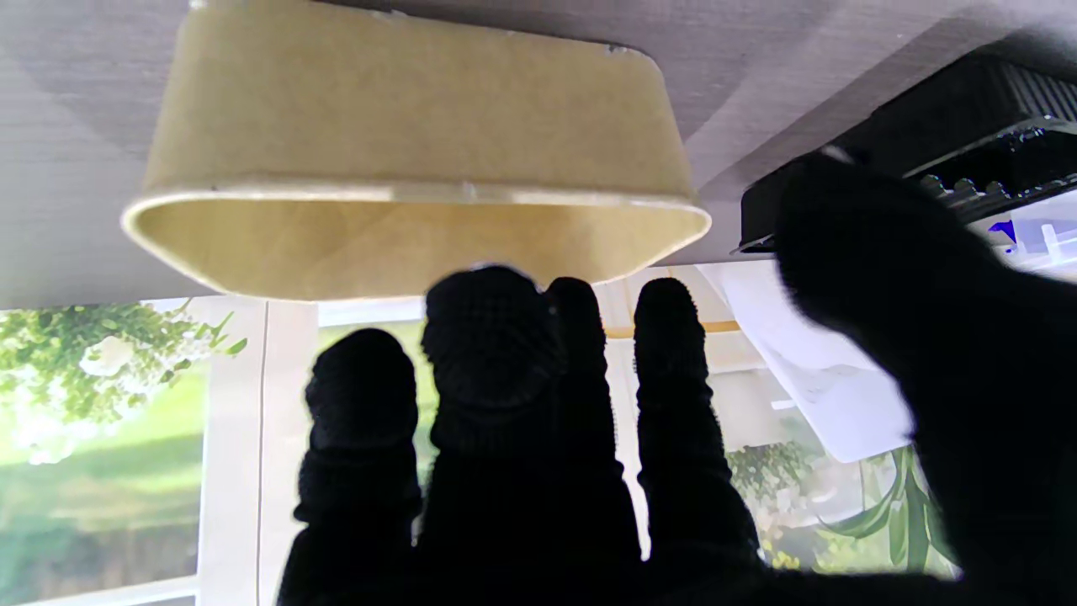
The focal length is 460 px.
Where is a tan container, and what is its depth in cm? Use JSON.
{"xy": [394, 148], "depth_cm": 11.1}
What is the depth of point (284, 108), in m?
0.11
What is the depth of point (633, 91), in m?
0.15
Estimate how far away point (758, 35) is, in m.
0.15
